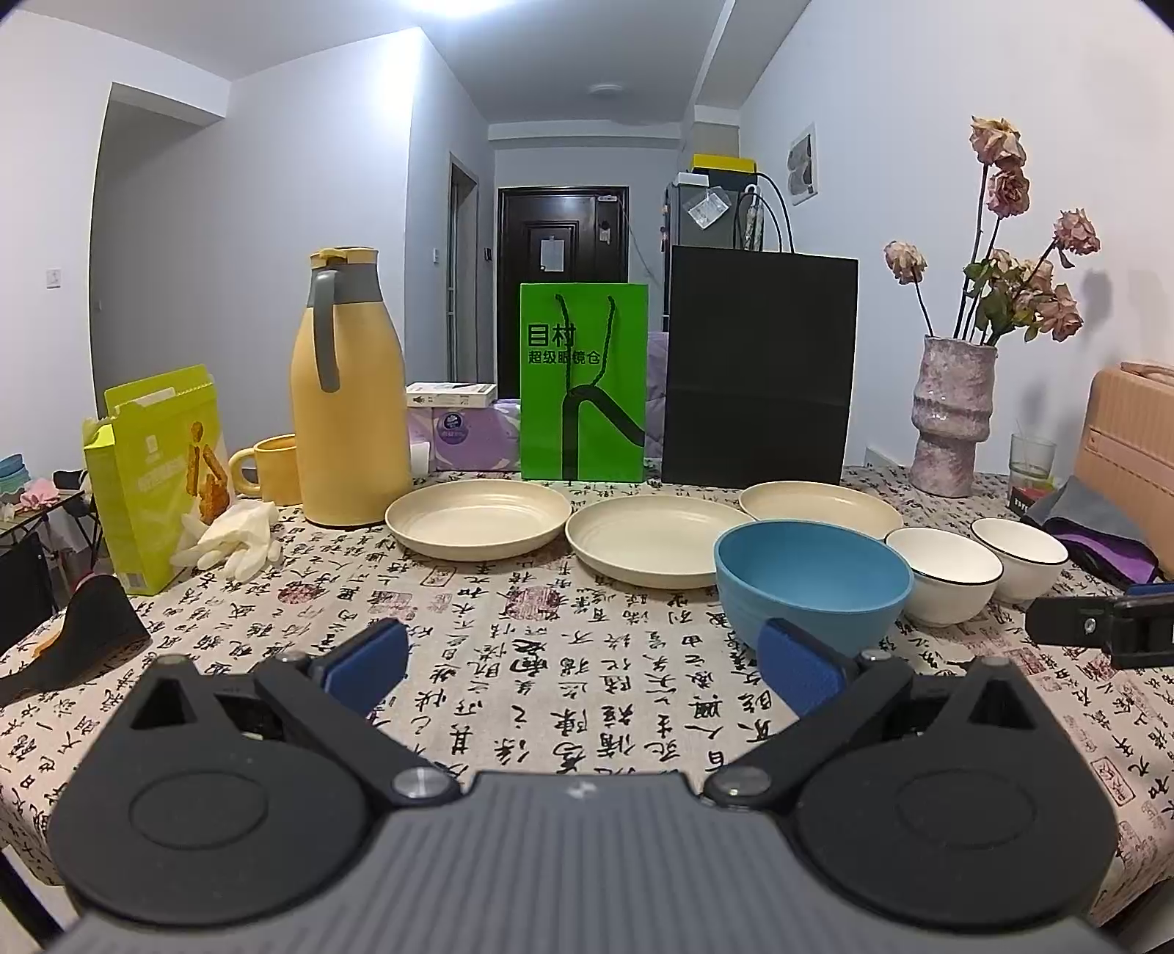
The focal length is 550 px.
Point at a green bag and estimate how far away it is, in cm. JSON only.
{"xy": [585, 336], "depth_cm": 72.4}
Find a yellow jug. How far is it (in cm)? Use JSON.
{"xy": [348, 359], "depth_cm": 54.3}
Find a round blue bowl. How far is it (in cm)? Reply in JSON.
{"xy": [833, 581], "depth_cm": 41.5}
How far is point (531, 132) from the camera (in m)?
4.22
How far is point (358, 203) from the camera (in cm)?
260.4
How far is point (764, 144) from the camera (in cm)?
273.0
